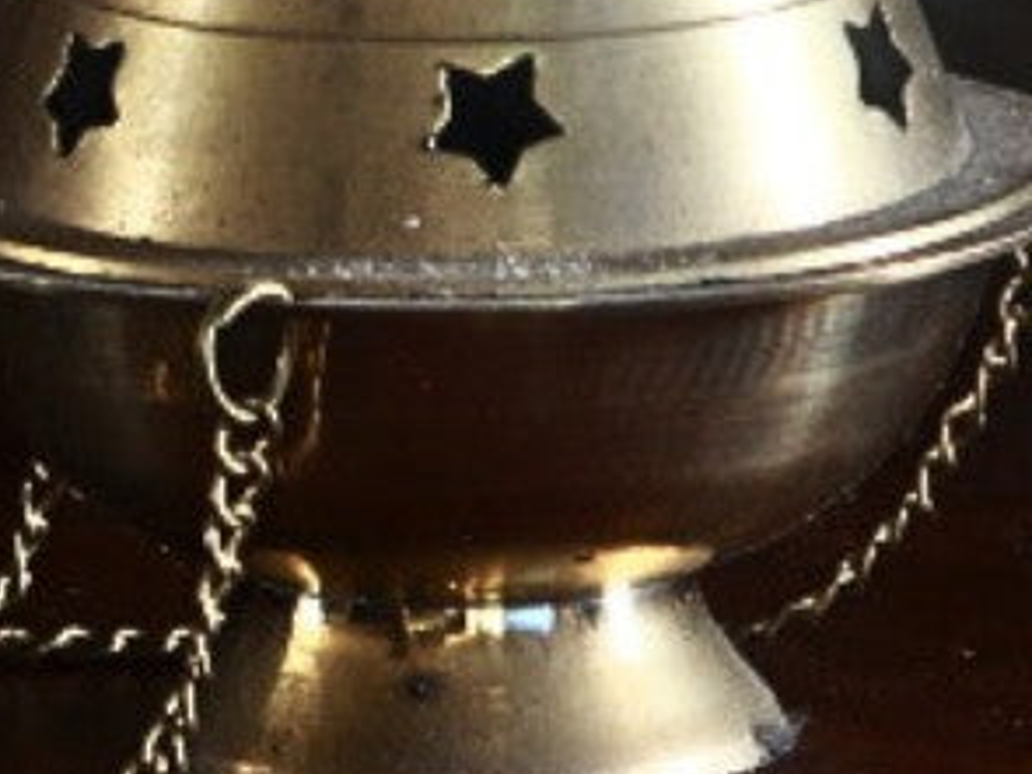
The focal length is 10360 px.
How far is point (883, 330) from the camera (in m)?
0.65
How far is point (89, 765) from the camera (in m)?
0.67
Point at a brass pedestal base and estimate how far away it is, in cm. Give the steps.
Position in the image: (484, 698)
Endpoints: (204, 705), (771, 698)
Apparent size = √((771 - 204)² + (705 - 698)²) = 567 px
Physical size ≈ 3.6 cm
Distance from the camera = focal length · physical size / apparent size = 10360 · 3.6 / 567 = 65.8 cm
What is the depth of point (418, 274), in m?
0.64
